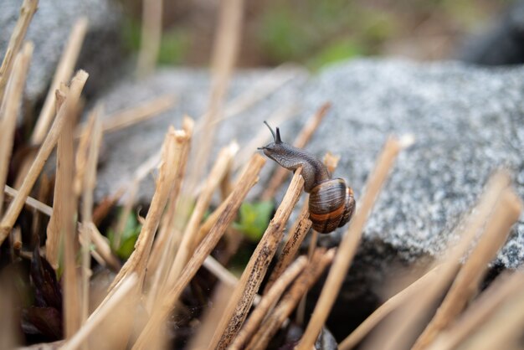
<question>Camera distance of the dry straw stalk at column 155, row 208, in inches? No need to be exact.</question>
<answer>9 in</answer>
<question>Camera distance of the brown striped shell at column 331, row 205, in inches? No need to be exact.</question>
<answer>9 in</answer>
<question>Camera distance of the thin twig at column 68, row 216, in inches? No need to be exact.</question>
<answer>7 in</answer>
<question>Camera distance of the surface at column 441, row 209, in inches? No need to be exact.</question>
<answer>10 in</answer>
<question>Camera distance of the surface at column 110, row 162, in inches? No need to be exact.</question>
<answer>13 in</answer>
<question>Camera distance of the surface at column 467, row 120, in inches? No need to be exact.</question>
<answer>12 in</answer>
